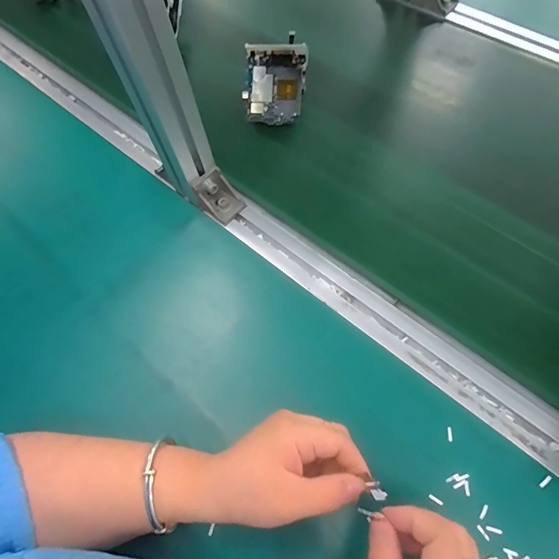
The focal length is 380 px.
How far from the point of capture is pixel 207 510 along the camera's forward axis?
257 mm

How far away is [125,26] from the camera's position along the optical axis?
0.893ft

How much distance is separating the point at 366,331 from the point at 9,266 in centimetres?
49.7

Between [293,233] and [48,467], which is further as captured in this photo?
[293,233]

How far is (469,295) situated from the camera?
0.401 metres

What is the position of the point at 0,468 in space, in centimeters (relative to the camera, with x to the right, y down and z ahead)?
(-19.2, 13.0, 26.5)

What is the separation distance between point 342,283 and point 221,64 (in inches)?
31.58

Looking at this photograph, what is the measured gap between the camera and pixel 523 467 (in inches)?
12.17

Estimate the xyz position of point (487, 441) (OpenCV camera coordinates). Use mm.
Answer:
(171, 133, 316)

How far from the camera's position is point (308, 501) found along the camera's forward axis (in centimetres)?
25.5

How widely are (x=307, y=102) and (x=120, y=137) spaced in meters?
0.250

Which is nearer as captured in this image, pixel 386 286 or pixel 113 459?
pixel 113 459

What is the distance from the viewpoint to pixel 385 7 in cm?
57.9

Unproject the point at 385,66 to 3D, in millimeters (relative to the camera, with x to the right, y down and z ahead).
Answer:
(163, -325, 587)

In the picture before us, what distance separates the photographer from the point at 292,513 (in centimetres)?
25.3

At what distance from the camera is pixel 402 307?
1.240ft

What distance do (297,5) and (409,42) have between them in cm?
41.0

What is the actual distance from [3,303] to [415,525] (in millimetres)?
554

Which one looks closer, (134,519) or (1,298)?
(134,519)

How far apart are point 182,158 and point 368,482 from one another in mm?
328

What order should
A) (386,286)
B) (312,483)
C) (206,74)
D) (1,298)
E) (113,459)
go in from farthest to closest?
(206,74) > (1,298) > (386,286) > (113,459) > (312,483)

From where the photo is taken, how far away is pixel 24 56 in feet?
1.933

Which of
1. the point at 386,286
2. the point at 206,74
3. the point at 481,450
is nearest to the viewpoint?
the point at 481,450
